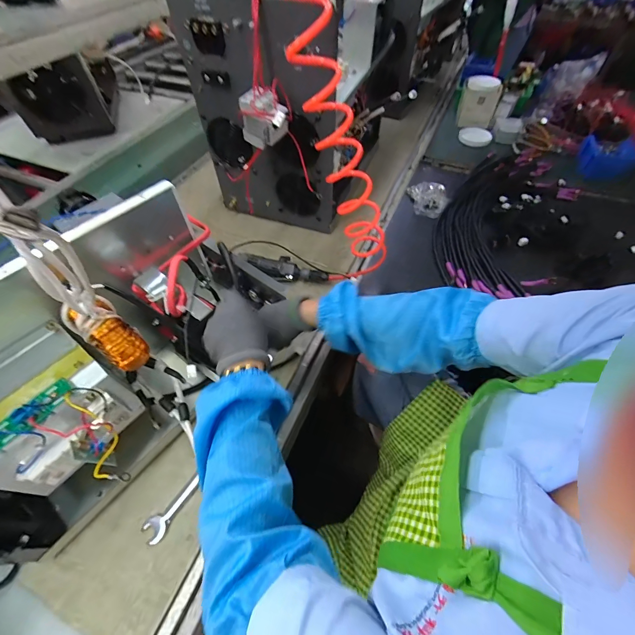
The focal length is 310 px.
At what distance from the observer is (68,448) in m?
0.382

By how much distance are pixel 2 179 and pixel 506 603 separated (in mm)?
1643

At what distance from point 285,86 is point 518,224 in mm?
600

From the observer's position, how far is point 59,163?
3.604 feet

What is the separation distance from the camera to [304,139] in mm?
627

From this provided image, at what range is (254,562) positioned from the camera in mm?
252

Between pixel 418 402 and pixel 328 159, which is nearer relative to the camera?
pixel 418 402

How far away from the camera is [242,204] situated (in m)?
0.831

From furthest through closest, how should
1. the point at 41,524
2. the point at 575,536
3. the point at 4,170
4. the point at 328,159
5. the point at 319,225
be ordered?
the point at 4,170 > the point at 319,225 > the point at 328,159 > the point at 41,524 > the point at 575,536

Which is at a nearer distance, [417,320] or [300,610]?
[300,610]

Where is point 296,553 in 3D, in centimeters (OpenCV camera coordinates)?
(-1.8, 20.3, 26.6)

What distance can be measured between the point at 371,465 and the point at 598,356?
959 millimetres

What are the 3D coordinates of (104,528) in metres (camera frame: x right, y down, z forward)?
(-0.309, 0.306, 0.450)

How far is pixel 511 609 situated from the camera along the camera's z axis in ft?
0.550

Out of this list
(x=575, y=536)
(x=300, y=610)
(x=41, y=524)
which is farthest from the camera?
(x=41, y=524)

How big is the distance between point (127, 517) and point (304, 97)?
0.751 metres

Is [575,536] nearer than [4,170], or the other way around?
[575,536]

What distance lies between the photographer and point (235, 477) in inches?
11.72

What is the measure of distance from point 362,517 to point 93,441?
434mm

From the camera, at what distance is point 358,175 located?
0.549 meters

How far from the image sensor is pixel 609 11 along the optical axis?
1.601 metres

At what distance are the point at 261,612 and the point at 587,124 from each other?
55.89 inches

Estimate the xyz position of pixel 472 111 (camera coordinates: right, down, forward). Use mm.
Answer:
(503, -668, 1002)
